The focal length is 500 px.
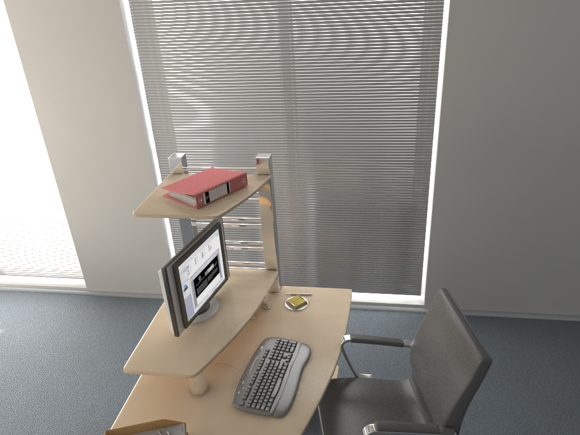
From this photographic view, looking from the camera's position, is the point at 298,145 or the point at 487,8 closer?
the point at 487,8

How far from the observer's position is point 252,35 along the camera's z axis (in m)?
3.18

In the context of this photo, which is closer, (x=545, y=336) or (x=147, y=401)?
(x=147, y=401)

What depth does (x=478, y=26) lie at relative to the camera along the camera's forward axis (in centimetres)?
290

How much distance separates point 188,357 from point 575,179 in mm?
2621

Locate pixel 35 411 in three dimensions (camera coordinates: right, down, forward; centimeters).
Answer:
(-161, 123, 318)

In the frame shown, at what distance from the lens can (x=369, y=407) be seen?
7.86 ft

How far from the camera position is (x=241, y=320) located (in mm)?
2472

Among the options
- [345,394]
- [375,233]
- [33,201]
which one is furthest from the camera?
[33,201]

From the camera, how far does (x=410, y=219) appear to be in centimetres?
360

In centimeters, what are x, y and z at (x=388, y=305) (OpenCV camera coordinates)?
(77, 68, 389)

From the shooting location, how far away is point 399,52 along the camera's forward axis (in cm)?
309

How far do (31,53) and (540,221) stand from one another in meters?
3.62

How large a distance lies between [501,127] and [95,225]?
9.98 ft

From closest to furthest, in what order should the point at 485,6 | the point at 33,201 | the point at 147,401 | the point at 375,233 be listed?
the point at 147,401
the point at 485,6
the point at 375,233
the point at 33,201

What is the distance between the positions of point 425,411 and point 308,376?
588mm

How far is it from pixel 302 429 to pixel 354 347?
5.00ft

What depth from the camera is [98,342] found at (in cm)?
373

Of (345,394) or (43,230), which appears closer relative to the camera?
(345,394)

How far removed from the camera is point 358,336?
2.48 metres

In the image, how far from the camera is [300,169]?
3549 millimetres

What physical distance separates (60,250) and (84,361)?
1107mm

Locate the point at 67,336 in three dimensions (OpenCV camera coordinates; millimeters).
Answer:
(-1694, 902, 3818)
